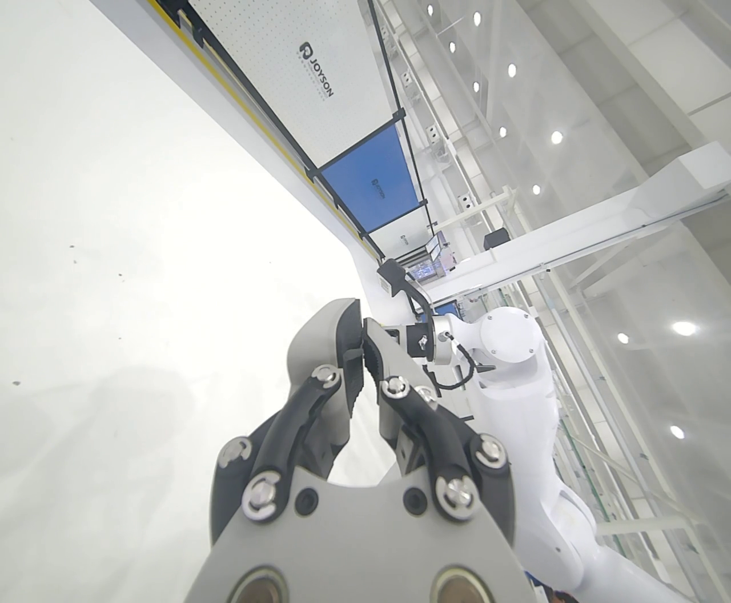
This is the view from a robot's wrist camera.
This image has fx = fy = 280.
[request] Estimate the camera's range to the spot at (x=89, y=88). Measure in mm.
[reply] About 210 mm.
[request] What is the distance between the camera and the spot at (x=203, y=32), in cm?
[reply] About 136 cm.
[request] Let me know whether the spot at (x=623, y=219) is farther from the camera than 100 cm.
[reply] Yes.
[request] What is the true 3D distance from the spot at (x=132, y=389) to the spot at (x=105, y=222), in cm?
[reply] About 13 cm.
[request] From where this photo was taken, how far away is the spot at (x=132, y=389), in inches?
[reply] About 7 in.
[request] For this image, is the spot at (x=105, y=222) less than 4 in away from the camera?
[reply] No.
